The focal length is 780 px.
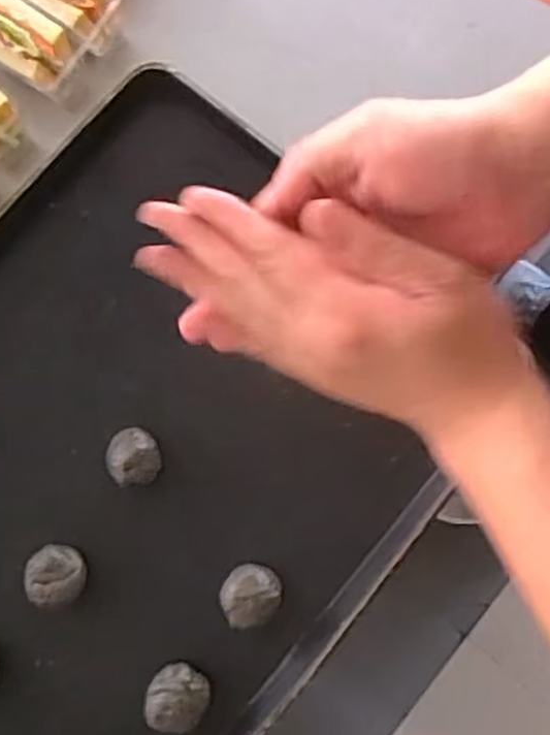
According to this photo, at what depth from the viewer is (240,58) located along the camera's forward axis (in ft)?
2.12

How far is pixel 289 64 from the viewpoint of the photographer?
651 millimetres

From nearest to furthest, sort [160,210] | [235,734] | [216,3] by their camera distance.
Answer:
[160,210], [235,734], [216,3]

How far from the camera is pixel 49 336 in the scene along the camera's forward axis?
2.068 ft

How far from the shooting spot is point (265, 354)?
389 mm

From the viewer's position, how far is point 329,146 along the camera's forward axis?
32.9 centimetres

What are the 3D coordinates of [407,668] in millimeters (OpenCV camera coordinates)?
(227, 509, 1339)

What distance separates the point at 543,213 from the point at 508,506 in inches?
5.15

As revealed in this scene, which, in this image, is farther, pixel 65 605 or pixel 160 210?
pixel 65 605

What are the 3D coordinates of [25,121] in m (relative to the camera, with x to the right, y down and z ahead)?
(-0.204, -0.204, 0.648)

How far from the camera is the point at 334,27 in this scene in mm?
666

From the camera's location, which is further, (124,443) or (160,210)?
(124,443)

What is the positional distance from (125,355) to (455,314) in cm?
35.0

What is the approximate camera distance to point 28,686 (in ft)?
1.97

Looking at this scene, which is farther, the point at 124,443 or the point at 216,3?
the point at 216,3

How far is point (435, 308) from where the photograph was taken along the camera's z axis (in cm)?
33.9

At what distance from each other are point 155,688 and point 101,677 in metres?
0.05

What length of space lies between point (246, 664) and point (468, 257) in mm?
379

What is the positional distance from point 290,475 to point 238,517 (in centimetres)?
5.1

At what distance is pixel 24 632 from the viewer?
1.978 feet

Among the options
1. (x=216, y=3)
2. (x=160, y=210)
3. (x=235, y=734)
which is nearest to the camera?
(x=160, y=210)

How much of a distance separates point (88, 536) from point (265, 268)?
0.34 m

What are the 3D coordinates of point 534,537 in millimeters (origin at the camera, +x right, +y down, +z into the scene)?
(115, 74, 345)
